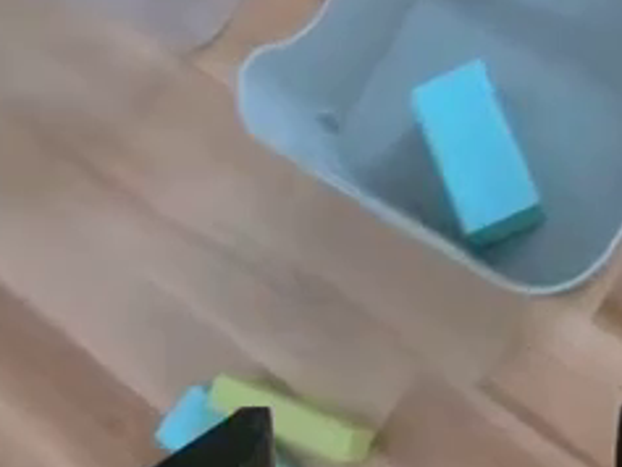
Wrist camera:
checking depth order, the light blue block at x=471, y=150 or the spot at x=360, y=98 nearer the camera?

the light blue block at x=471, y=150

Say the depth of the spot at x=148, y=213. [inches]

15.6 inches

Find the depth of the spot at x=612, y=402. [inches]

12.2 inches

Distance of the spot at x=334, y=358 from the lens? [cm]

35.1 centimeters

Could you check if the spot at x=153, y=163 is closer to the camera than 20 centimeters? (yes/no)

no

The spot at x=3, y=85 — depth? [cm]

43.9 centimeters

